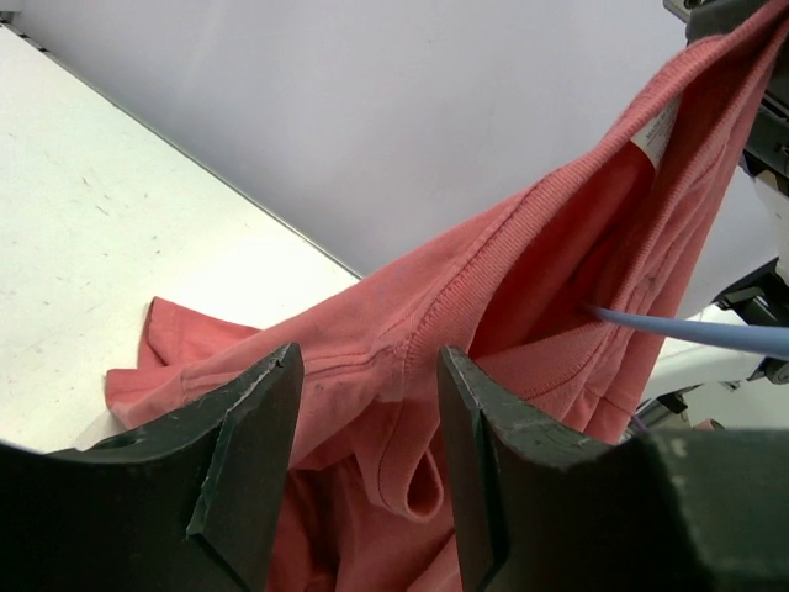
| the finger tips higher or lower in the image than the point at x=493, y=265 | lower |
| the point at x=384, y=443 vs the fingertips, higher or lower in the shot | lower |
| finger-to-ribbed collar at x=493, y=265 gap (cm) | 4.7 |
